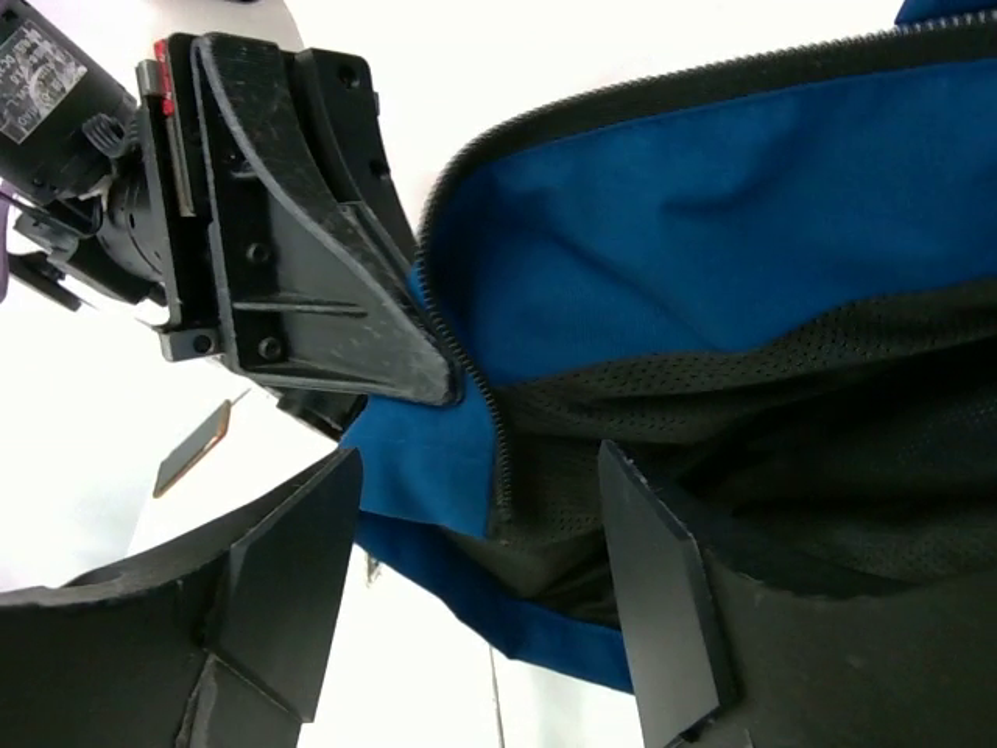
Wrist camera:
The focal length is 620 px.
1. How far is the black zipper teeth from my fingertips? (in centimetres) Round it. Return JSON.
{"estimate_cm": 1}
